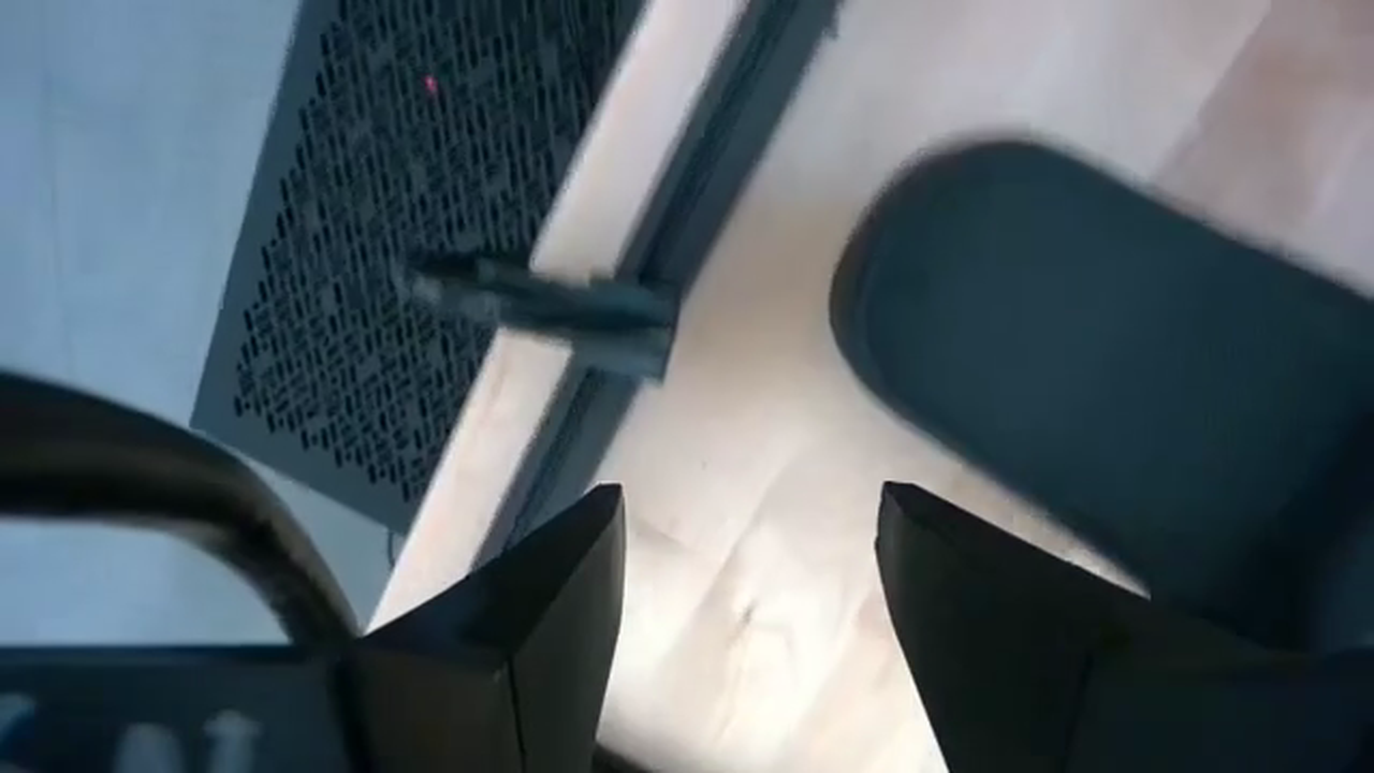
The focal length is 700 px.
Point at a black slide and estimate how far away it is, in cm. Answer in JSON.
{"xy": [1123, 357], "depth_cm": 17.0}
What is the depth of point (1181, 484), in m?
0.17
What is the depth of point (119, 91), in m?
1.14
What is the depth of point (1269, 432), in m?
0.17
